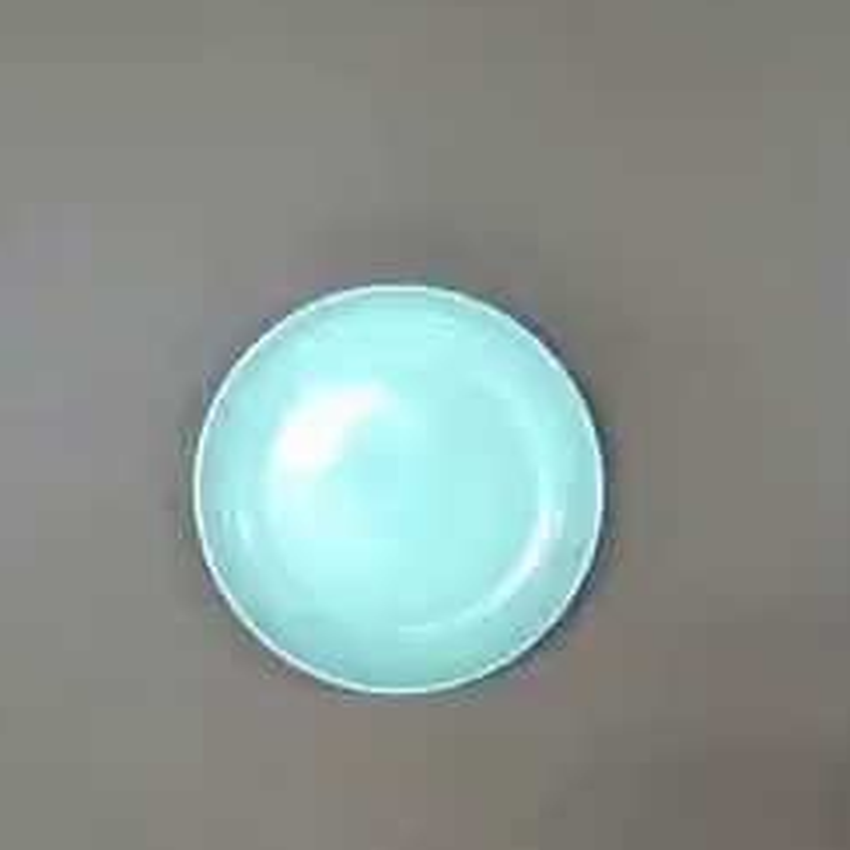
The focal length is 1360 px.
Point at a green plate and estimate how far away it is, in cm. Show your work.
Pixel: (400, 470)
Endpoints: (194, 489), (603, 489)
Size in the image = 603 - 194 = 409 px
True size ≈ 20.1 cm
Distance = focal length * true size / size in the image = 1360 * 20.1 / 409 = 66.8 cm
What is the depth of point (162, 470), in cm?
68.7
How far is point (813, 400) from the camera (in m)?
0.691
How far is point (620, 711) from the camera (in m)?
0.698
